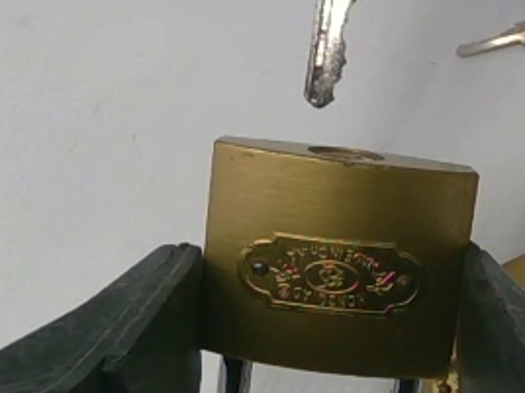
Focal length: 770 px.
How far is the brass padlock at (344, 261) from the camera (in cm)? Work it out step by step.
Actual size ≈ 4.5 cm
Edge pixels: (205, 246), (458, 274)
Size in the image = √((458 - 205)² + (274 - 246)²) = 255 px
Distance = focal length · actual size / size in the image = 770 · 4.5 / 255 = 13.6 cm
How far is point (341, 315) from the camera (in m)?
0.105
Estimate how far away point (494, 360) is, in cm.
10.5
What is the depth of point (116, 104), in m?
0.316
